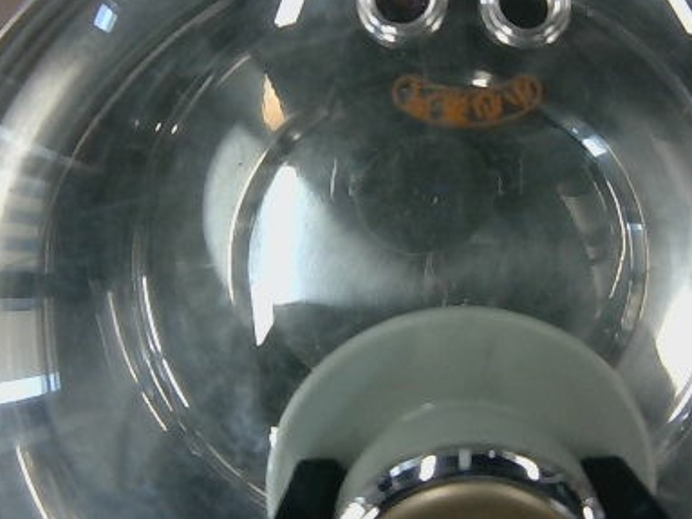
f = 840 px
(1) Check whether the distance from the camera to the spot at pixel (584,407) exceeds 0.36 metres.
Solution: No.
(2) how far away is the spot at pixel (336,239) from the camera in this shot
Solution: About 0.236 metres.
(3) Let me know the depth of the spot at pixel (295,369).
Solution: About 0.246 metres.
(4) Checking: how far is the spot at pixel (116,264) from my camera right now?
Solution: About 0.221 metres.
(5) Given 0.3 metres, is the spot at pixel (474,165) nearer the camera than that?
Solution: Yes.
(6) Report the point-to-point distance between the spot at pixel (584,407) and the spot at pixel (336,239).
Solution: About 0.102 metres.
